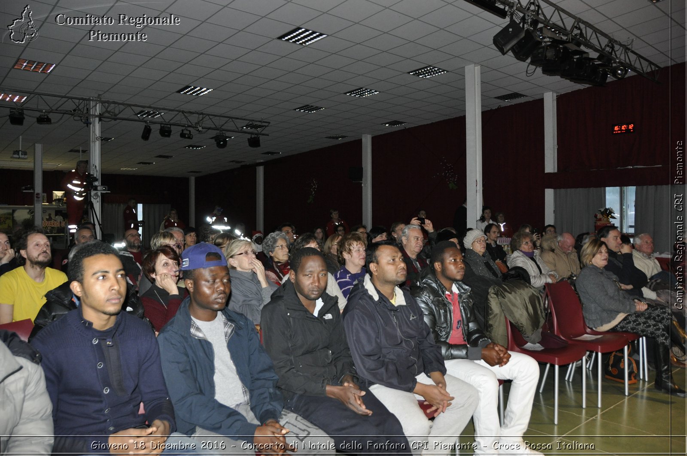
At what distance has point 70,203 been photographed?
324 inches

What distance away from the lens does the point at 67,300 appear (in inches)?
93.7

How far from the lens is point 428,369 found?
2729 mm

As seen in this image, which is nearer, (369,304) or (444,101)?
(369,304)

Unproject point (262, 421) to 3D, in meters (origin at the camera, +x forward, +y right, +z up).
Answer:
(2.07, -0.36, -0.86)

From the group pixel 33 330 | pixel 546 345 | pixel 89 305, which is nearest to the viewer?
pixel 89 305

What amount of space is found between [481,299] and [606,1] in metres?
4.39

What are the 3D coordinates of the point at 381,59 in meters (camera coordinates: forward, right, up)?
(7.46, 0.60, 2.69)

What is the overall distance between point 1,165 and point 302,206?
1177cm

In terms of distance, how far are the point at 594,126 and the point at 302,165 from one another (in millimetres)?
9744

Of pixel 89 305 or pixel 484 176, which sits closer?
pixel 89 305

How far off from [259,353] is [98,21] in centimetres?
557

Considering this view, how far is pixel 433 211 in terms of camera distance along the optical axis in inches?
474

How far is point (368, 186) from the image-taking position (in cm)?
1388

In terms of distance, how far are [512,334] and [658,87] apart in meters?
7.09

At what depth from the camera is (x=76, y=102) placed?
9.54 metres

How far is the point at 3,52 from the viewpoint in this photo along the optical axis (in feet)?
22.3

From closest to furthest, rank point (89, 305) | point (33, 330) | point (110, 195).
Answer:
point (89, 305), point (33, 330), point (110, 195)

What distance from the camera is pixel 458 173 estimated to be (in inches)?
449

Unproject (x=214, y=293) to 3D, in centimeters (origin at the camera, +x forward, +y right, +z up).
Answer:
(214, -59, -30)

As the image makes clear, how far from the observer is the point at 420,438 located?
2.38m

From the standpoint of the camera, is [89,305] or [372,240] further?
[372,240]

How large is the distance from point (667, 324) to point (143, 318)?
4.18m
